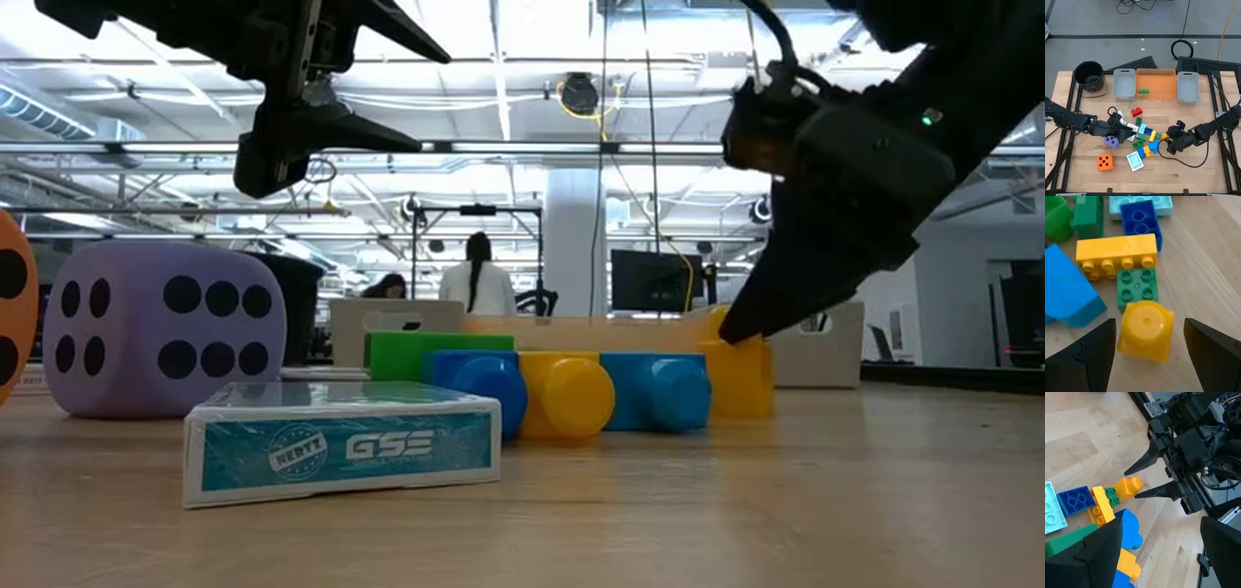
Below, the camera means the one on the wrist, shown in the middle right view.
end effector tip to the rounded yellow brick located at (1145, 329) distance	1.7 cm
